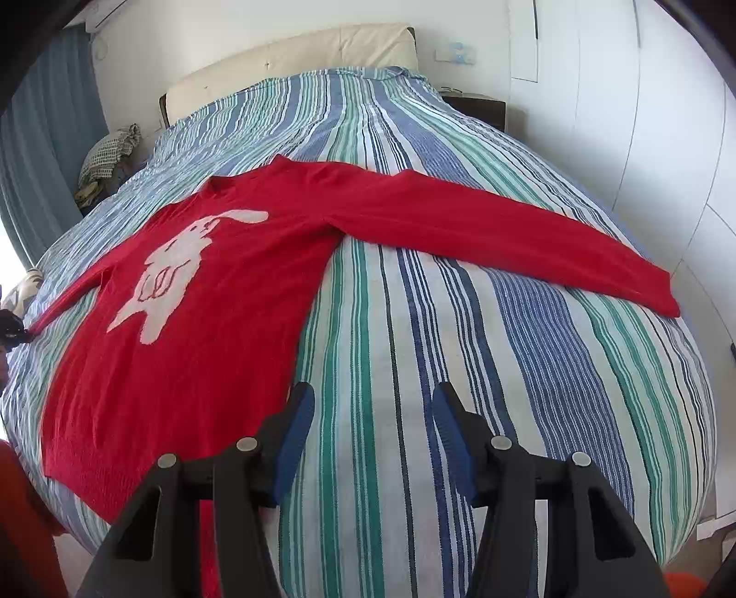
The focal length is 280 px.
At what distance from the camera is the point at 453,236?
0.229 m

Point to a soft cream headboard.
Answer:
[295,60]

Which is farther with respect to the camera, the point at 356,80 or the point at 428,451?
the point at 356,80

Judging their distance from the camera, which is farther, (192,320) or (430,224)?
(430,224)

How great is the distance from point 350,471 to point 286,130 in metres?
1.011

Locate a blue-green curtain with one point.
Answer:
(37, 161)

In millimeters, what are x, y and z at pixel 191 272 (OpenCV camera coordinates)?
(-181, -46, 241)

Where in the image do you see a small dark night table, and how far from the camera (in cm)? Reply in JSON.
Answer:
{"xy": [479, 108], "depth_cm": 115.6}

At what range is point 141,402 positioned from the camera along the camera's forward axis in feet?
0.495

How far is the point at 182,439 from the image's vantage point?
5.34 inches

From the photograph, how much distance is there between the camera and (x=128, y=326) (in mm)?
200

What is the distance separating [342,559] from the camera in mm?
99

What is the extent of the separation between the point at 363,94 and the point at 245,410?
1.377 m

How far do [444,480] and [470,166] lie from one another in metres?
0.365

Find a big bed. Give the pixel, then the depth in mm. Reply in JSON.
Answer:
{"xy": [460, 322], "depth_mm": 186}

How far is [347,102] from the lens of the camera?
3.141 feet

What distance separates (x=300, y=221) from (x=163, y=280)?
16.5 cm

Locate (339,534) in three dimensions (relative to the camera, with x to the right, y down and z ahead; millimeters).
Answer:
(-16, 105, 107)

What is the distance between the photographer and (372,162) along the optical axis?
37.0 cm

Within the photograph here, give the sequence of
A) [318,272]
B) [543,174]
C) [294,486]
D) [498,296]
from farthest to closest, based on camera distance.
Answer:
1. [543,174]
2. [318,272]
3. [498,296]
4. [294,486]

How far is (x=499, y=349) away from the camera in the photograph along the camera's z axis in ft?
0.554
